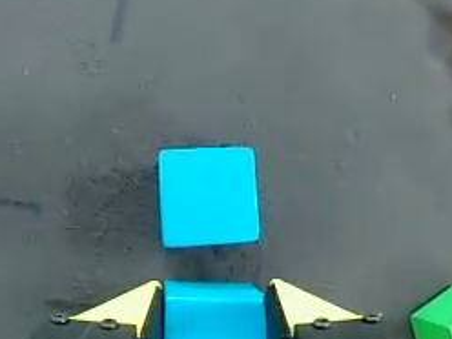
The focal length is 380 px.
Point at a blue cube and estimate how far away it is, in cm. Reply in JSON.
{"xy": [206, 183], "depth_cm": 11.8}
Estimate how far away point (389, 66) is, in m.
0.172
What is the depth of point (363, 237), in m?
0.152
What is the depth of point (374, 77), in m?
0.169
